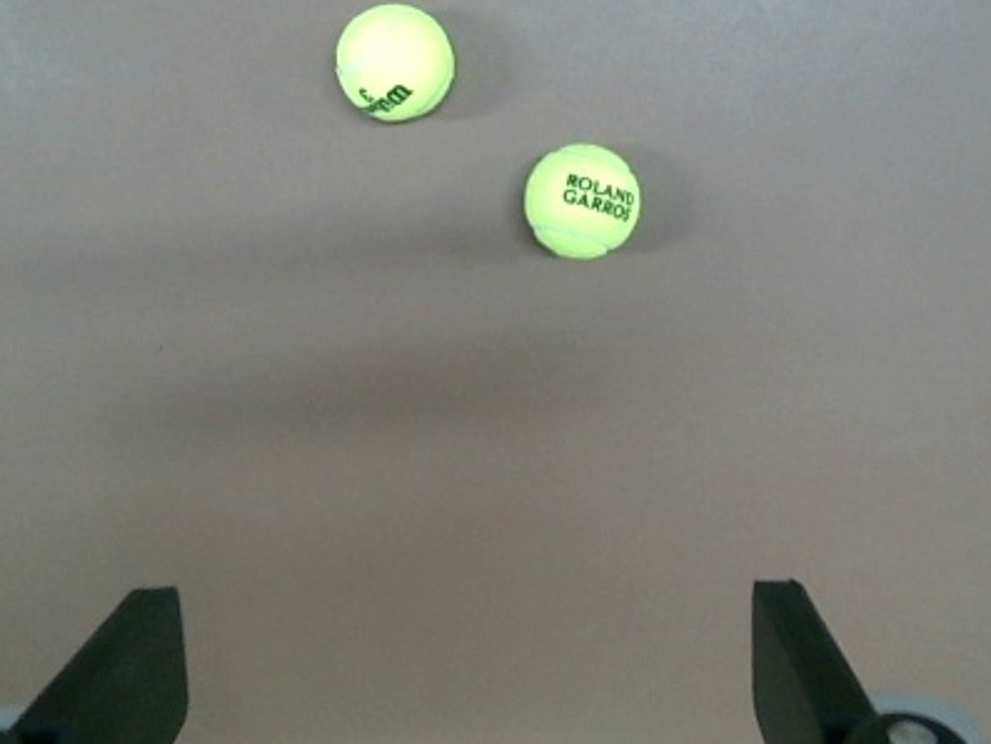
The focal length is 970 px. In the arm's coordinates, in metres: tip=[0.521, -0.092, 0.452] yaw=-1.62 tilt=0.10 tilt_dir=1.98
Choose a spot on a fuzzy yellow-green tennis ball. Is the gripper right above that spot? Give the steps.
Fuzzy yellow-green tennis ball: pixel (585, 200)
Where the gripper would land: (567, 241)
Gap right in the image ≈ 0.011 m
Gap up in the image ≈ 0.025 m
Image right, in the arm's axes = (cos(yaw), sin(yaw)) = (cos(-1.62), sin(-1.62)) = (-0.049, -0.999)
Image up, in the arm's axes = (-sin(yaw), cos(yaw)) = (0.999, -0.049)
Move = gap right × image right + gap up × image up = 0.011 × (-0.049, -0.999) + 0.025 × (0.999, -0.049) = (0.024, -0.012) m
Target = tip + move = (0.521, -0.092) + (0.024, -0.012) = (0.545, -0.104) m
Distance to move = √(0.024² + (-0.012)²) = 0.027 m
Lined up (within 0.02 m)? 0.027 ≥ 0.02, so no
